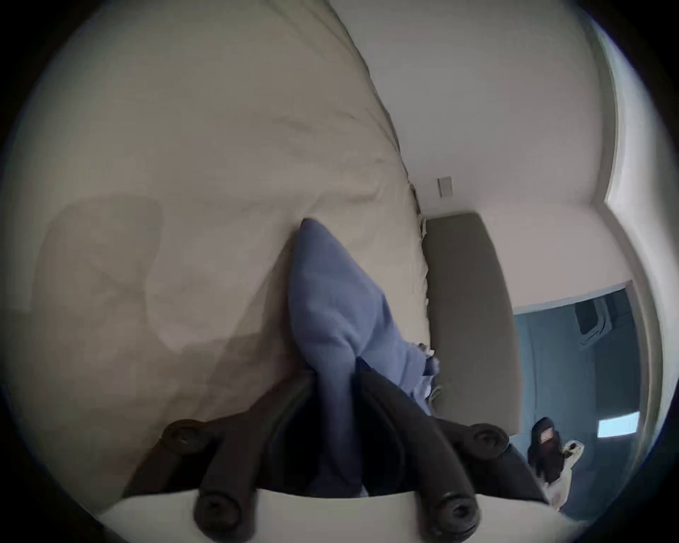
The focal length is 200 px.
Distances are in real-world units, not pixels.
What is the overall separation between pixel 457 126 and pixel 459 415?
1.553 metres

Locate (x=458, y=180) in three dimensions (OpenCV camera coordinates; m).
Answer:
(0.838, -0.650, 1.165)

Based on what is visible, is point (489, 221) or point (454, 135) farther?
point (489, 221)

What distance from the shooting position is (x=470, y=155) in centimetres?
99.1

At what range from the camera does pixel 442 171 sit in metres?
1.153

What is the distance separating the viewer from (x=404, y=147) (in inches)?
43.02

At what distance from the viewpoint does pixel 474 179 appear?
111.4 centimetres

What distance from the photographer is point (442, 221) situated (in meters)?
1.381

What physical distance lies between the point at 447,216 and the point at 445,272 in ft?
1.819

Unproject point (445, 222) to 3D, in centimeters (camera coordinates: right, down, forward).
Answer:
(79.7, -37.4, 135.6)

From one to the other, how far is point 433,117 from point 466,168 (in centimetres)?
41.9

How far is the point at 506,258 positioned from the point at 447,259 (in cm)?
55.4

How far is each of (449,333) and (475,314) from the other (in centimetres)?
17.6

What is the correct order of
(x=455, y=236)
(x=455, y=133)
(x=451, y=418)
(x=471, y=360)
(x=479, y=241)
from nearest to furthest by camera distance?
(x=451, y=418) < (x=471, y=360) < (x=455, y=133) < (x=479, y=241) < (x=455, y=236)

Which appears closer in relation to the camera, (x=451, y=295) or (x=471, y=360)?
(x=471, y=360)

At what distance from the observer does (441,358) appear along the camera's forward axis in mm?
846

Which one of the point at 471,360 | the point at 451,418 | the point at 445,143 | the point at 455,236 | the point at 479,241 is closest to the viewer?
the point at 451,418

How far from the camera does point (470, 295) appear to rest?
3.145 feet

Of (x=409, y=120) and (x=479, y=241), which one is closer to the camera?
(x=409, y=120)

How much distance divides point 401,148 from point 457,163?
1.297ft

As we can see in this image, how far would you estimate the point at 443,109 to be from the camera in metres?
0.819

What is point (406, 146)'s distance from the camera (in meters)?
1.085

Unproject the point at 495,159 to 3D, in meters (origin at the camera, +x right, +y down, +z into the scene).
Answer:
(1.041, -0.761, 0.941)
